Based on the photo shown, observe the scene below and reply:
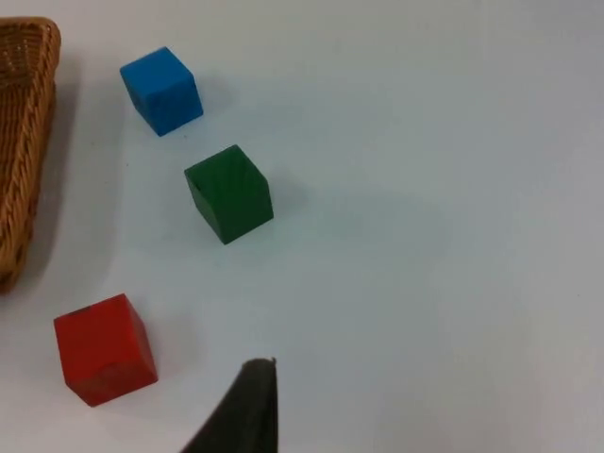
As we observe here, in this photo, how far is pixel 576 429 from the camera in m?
0.382

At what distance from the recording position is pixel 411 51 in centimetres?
59.6

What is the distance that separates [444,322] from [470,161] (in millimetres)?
161

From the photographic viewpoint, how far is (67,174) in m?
0.524

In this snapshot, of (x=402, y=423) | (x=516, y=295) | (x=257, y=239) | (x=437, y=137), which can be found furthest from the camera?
(x=437, y=137)

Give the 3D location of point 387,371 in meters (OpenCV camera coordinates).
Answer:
(0.061, 0.091, 0.409)

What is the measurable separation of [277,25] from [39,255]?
0.346m

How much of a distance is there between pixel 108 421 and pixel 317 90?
0.356 meters

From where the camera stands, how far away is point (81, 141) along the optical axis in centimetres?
54.6

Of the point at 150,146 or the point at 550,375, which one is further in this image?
the point at 150,146

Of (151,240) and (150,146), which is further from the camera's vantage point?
(150,146)

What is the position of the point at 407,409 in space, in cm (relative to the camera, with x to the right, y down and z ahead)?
(7.3, 11.4, 39.5)

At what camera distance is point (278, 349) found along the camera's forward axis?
42.2 centimetres

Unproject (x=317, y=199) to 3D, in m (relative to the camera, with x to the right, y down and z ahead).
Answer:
(0.014, -0.037, 0.496)

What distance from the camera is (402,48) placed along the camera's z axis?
1.964 feet

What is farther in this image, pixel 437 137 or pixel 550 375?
pixel 437 137

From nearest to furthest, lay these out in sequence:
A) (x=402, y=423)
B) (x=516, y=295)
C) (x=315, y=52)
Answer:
(x=402, y=423) < (x=516, y=295) < (x=315, y=52)

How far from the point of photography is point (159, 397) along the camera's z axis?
407 millimetres

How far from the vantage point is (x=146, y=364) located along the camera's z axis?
0.388 m

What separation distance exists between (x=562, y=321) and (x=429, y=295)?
9.5 cm

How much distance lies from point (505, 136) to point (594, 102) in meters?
0.098

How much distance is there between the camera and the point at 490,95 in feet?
1.824

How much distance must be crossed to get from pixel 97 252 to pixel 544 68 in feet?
1.496
